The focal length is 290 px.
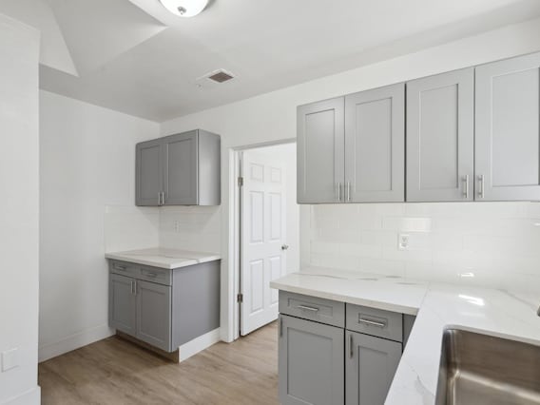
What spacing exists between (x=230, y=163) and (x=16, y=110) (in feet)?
5.71

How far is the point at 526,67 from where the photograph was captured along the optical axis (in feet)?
4.79

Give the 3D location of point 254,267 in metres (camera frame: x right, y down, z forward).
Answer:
(-0.18, 0.74, 3.33)

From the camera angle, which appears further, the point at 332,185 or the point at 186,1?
the point at 332,185

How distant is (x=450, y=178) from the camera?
64.7 inches

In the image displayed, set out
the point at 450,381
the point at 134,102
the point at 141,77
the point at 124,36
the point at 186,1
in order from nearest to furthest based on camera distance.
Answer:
the point at 450,381 < the point at 186,1 < the point at 124,36 < the point at 141,77 < the point at 134,102

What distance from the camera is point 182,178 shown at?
10.1 feet

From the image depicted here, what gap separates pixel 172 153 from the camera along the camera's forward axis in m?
3.17

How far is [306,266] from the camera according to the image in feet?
8.28

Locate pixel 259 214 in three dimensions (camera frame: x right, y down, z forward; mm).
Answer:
(-126, 138, 3401)

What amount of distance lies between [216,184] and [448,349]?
2.49 m

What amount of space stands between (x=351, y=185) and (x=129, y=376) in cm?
240

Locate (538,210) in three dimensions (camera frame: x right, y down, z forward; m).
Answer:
(1.58, 0.05, 1.71)

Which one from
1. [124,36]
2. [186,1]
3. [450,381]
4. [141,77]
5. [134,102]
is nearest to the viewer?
[450,381]

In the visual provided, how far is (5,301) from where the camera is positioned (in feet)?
6.12

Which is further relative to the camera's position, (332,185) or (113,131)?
(113,131)

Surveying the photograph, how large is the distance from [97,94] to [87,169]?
78cm

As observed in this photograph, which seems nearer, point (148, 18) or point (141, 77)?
point (148, 18)

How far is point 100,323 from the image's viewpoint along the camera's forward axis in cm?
318

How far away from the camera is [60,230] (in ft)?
9.48

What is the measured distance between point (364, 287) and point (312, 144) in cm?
104

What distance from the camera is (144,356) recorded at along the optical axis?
111 inches

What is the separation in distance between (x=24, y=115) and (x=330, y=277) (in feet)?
7.71
